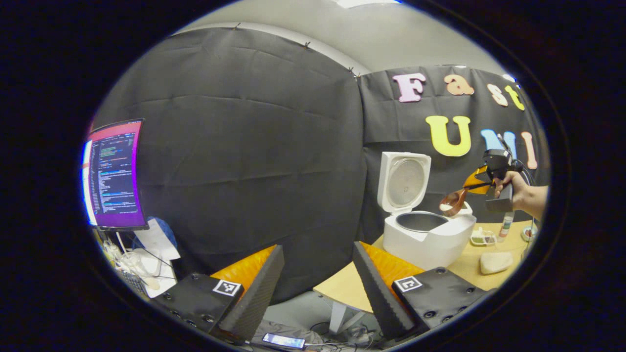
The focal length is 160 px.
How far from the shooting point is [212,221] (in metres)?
0.590

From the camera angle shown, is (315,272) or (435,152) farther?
(315,272)

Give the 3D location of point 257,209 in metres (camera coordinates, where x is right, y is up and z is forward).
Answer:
(-0.281, -0.176, 0.735)

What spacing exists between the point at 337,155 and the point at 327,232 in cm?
63.4

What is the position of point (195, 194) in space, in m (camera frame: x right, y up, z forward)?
(-0.509, -0.079, 0.530)

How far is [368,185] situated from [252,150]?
937 mm

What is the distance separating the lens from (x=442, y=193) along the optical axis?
2.621ft

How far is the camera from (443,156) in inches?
31.03

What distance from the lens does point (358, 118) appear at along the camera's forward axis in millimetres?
1225

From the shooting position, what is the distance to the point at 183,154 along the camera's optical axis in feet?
1.554

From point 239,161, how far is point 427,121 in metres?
1.250

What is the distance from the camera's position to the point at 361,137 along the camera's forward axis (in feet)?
4.077

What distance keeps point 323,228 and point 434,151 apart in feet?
3.311

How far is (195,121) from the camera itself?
1.591 feet

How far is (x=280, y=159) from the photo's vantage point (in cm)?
79.7

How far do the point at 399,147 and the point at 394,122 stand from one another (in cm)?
24.3

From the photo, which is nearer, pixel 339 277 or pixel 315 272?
pixel 339 277

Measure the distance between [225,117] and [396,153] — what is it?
733mm

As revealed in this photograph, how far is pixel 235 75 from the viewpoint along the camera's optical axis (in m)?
0.549

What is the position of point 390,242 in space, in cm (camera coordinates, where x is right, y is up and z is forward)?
(29.4, -27.6, 50.0)

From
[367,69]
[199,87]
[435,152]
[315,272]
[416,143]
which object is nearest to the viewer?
[199,87]

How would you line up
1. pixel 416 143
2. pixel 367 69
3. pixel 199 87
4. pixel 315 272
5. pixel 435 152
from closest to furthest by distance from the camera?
pixel 199 87 < pixel 435 152 < pixel 416 143 < pixel 315 272 < pixel 367 69

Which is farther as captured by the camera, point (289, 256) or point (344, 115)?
point (344, 115)
